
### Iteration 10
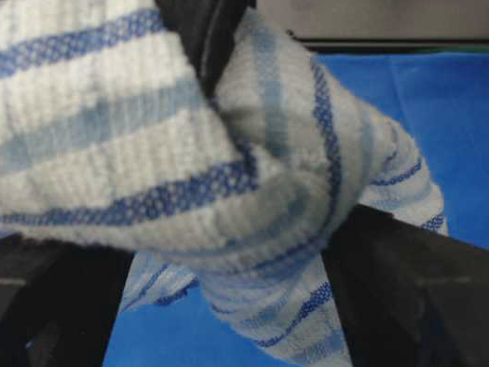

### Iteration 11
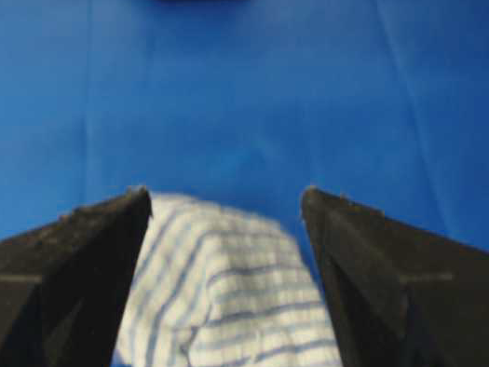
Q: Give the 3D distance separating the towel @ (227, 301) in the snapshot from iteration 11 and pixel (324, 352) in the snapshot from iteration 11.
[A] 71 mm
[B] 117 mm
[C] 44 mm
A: A
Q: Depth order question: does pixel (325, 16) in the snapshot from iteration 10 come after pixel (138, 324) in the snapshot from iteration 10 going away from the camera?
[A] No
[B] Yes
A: B
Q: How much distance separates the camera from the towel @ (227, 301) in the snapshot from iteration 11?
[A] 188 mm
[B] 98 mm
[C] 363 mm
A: C
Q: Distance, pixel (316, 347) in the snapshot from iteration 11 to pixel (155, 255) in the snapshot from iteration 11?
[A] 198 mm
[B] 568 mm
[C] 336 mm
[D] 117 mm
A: D
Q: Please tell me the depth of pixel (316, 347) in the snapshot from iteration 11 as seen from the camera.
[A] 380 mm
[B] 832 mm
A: A
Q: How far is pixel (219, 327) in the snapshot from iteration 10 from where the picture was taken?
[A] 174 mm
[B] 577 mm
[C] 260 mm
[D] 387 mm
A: D
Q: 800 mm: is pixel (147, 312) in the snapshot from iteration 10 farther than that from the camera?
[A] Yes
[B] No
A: B
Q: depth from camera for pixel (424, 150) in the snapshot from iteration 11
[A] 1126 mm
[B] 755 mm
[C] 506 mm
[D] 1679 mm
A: C
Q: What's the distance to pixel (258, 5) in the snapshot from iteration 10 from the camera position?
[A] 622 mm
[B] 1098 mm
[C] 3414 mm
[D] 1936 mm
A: A
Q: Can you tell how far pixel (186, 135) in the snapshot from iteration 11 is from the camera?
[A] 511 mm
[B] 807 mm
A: A
